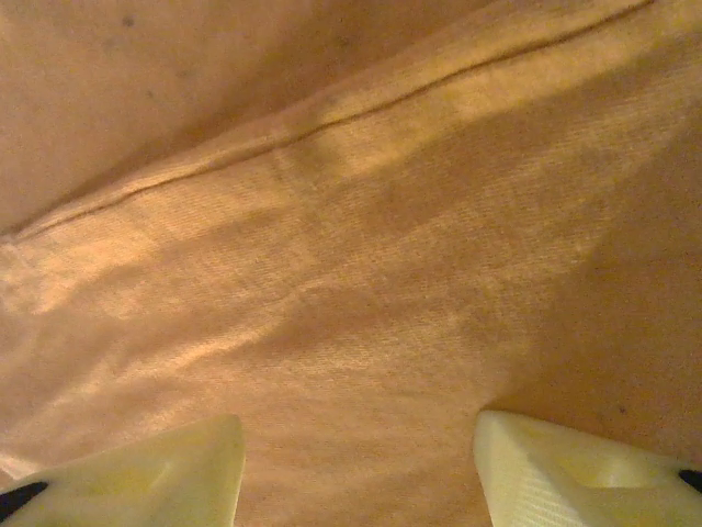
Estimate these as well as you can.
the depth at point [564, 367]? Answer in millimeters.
about 78 mm
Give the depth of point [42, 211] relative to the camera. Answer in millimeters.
about 116 mm
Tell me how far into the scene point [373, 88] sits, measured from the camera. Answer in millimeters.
about 72 mm
